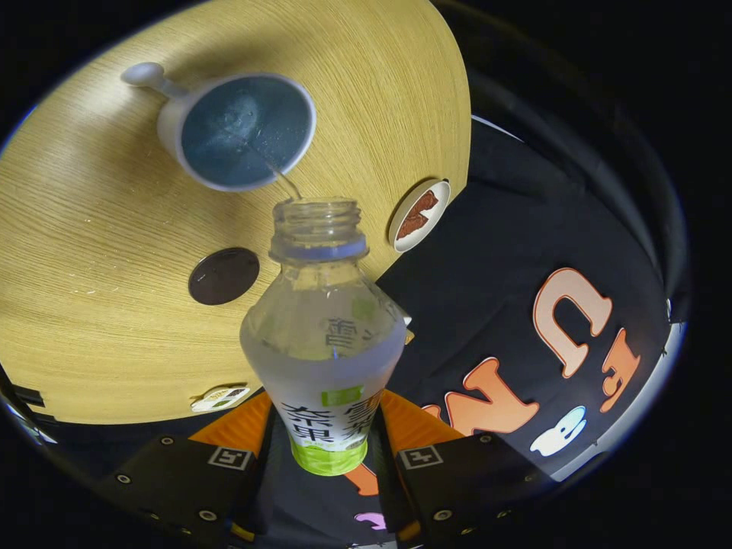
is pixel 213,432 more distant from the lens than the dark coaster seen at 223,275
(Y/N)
N

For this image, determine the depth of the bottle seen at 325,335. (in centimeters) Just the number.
7.5

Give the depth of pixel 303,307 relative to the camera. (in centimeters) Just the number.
7.8

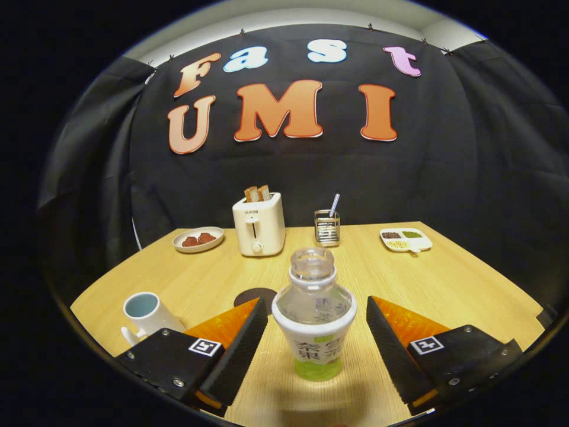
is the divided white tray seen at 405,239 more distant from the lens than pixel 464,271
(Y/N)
Y

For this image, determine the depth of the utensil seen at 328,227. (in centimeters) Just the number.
59.9

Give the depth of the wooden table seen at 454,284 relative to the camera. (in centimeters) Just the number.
26.2

